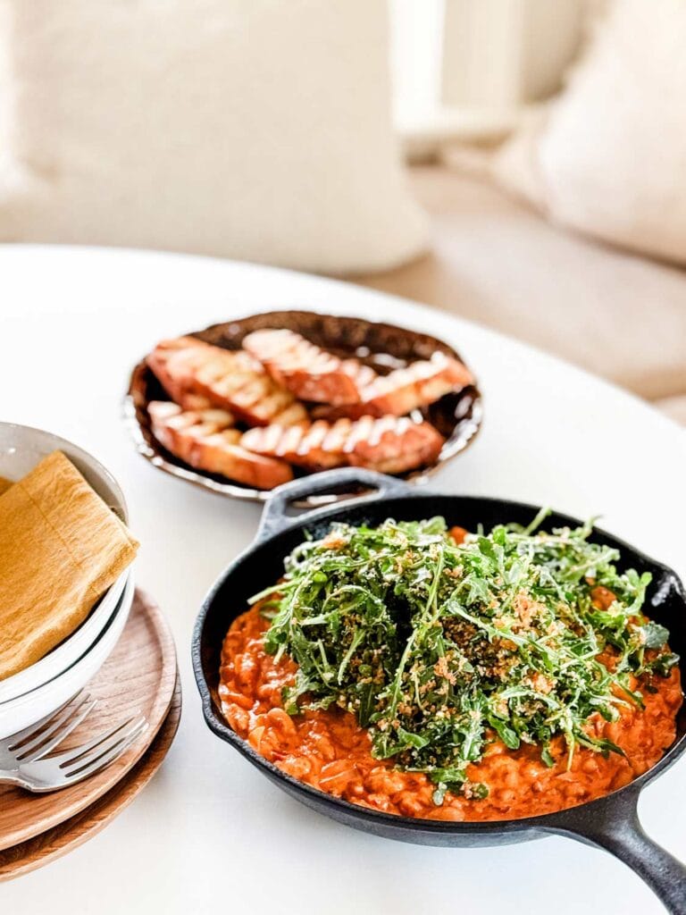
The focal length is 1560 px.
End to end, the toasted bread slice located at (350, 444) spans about 12.6 centimetres.
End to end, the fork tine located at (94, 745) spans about 4.6 centimetres.
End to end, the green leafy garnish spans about 20.3 centimetres.
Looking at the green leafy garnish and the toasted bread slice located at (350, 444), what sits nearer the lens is the green leafy garnish.
